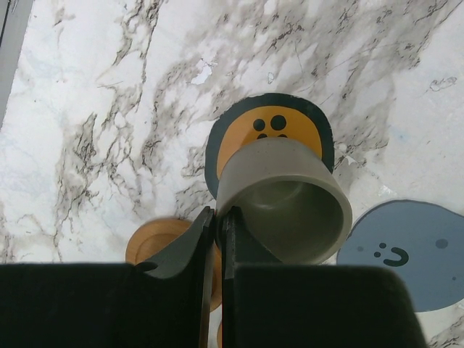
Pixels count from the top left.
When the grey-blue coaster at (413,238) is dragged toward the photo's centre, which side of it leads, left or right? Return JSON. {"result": "left"}
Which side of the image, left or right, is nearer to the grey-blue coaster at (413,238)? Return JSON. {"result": "right"}
